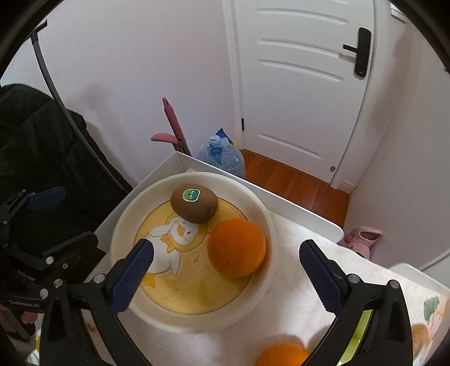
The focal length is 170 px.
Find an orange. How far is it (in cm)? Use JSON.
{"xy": [236, 243], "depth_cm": 15.1}
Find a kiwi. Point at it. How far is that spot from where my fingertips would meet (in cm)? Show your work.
Where the fingertips would meet: pixel (227, 239), depth: about 12.9 cm
Kiwi: pixel (193, 201), depth: about 19.5 cm
Ahead = object depth - fingertip depth = 19.5 - 12.9 = 6.6 cm
Right of the fingertips: about -3.8 cm
Down from the fingertips: about -2.6 cm
Total distance = sqrt(ahead^2 + right^2 + down^2) = sqrt(6.6^2 + (-3.8)^2 + (-2.6)^2) = 8.0 cm
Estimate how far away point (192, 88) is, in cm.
74.5
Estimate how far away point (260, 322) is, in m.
0.143
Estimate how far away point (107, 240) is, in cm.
20.1
